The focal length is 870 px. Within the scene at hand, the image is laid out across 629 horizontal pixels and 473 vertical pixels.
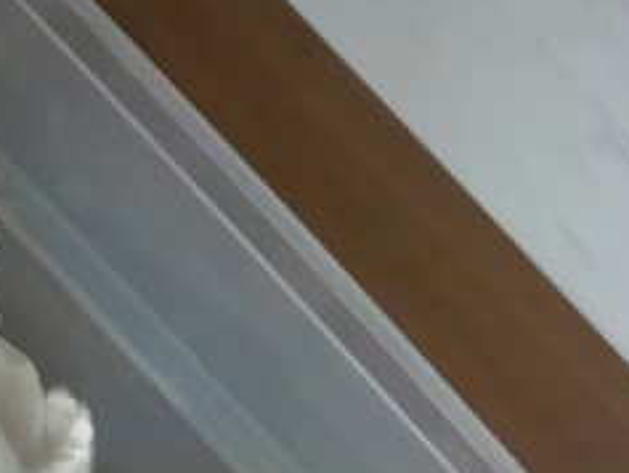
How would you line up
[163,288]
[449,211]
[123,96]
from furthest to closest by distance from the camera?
[449,211] > [163,288] > [123,96]

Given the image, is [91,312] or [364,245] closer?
[91,312]

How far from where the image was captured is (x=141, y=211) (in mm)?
273

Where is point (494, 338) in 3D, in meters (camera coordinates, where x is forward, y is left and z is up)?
(0.418, -0.080, -0.048)

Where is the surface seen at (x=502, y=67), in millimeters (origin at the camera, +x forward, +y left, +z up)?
(402, -80, 74)

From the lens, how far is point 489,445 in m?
0.24

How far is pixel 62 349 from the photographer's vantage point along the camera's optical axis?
0.29m

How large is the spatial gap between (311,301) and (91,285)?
99 millimetres

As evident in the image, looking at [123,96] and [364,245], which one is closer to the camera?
[123,96]

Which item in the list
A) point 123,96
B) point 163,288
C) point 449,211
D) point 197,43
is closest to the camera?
point 123,96

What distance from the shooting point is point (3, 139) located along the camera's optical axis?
0.30 m

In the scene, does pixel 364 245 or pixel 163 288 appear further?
pixel 364 245

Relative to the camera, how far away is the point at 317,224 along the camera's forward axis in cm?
38.9

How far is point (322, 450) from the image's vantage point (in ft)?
0.96

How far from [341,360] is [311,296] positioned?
22 millimetres

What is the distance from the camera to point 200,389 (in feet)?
1.02

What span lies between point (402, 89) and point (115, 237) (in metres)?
0.19

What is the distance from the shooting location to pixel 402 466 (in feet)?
0.87

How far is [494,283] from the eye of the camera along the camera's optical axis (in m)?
0.43

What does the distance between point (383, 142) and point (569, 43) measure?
9.5cm

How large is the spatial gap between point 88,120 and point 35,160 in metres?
0.05

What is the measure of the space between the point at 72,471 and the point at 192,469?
73mm

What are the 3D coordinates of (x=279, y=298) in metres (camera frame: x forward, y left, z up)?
(0.256, 0.011, -0.018)
